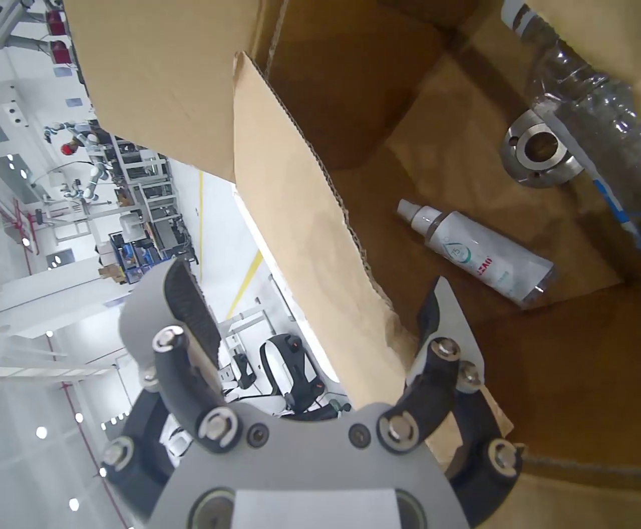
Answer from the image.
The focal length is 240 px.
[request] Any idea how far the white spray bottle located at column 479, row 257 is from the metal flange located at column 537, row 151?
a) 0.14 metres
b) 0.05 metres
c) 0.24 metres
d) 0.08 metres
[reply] d
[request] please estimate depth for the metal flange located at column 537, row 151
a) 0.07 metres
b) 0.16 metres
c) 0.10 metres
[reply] b
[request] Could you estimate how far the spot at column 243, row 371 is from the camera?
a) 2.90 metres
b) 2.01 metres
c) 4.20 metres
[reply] c
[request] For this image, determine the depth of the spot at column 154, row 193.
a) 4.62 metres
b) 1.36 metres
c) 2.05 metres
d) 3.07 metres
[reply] a
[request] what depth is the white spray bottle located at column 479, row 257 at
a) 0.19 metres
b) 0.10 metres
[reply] a
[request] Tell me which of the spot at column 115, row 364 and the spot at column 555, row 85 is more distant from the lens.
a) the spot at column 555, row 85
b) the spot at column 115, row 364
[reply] b
